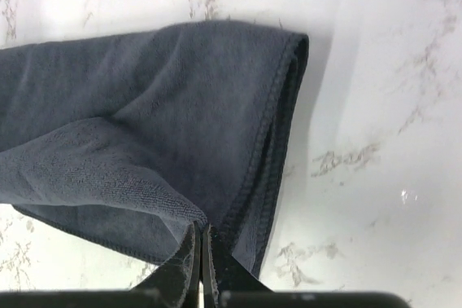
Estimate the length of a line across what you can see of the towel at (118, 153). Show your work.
Real span ~ 17.2 cm
Opposite edges: (99, 244), (144, 32)
Apparent span = sqrt((144 - 99)**2 + (244 - 32)**2) = 217 px
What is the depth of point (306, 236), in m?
0.200
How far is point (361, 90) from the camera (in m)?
0.175
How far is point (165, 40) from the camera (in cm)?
21.1
